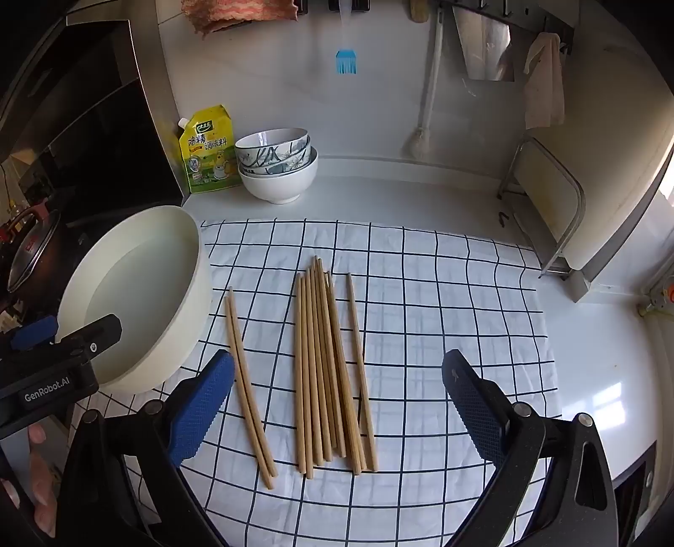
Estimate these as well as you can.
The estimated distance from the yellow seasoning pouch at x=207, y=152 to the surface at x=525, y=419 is 22.6 inches.
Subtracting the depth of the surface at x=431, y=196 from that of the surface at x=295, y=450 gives -9.0 inches.
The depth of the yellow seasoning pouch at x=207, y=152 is 16.5 inches.
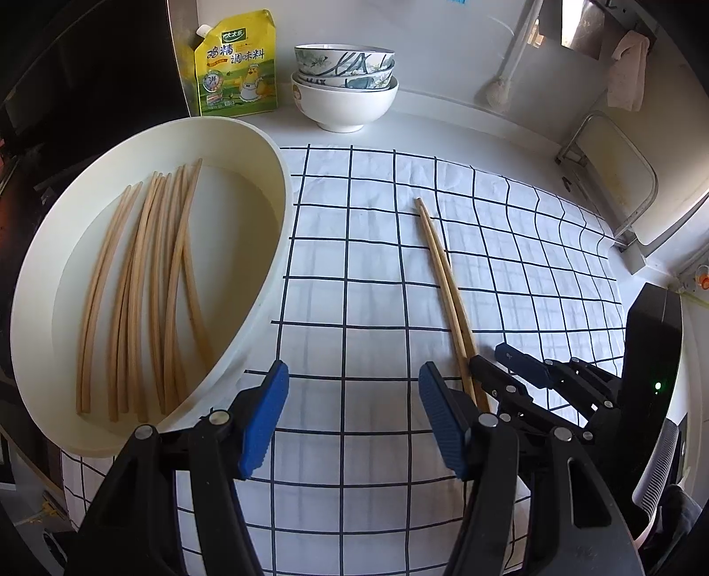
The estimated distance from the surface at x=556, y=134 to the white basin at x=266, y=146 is 21.1 inches.
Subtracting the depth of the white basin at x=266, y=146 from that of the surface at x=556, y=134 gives 6.9 inches.
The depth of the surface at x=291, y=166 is 10.2 inches.
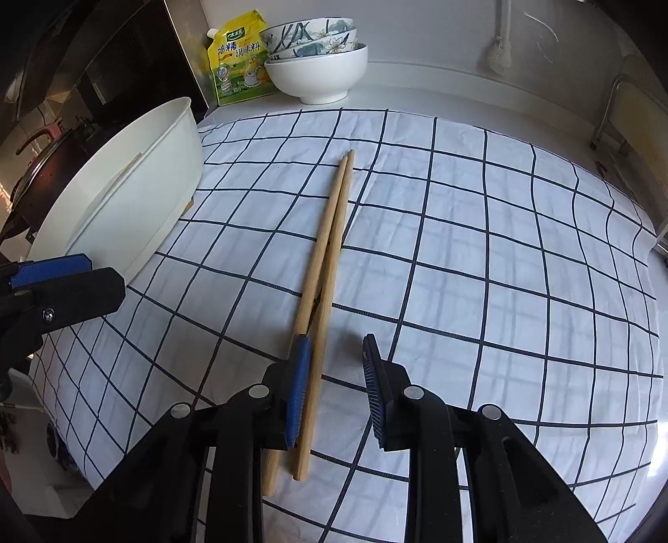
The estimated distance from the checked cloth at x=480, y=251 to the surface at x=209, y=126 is 14.7 inches.
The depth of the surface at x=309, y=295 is 5.5 inches.
